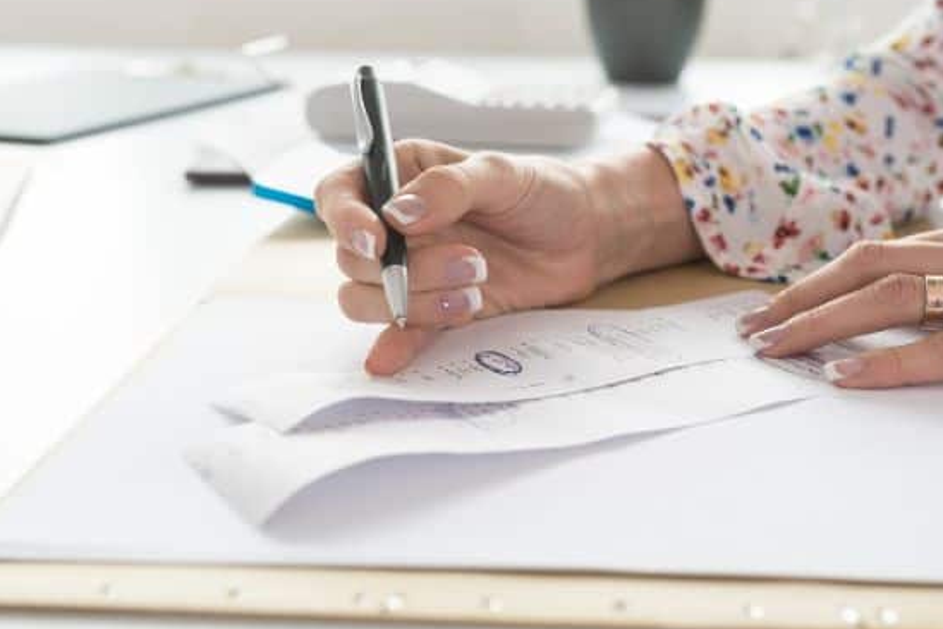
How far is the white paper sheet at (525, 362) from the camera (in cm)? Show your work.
Edges: (220, 400), (734, 327)
True span ≈ 23.2 cm
Span in the image = sqrt((734 - 220)^2 + (400 - 327)^2) = 519 px
Focal length ≈ 1500 px
Depth = focal length * true span / span in the image = 1500 * 23.2 / 519 = 67.1 cm
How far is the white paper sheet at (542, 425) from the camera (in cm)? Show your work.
Edges: (194, 469), (816, 389)
True span ≈ 23.9 cm
Span in the image = sqrt((816 - 194)^2 + (469 - 389)^2) = 627 px
Depth = focal length * true span / span in the image = 1500 * 23.9 / 627 = 57.2 cm
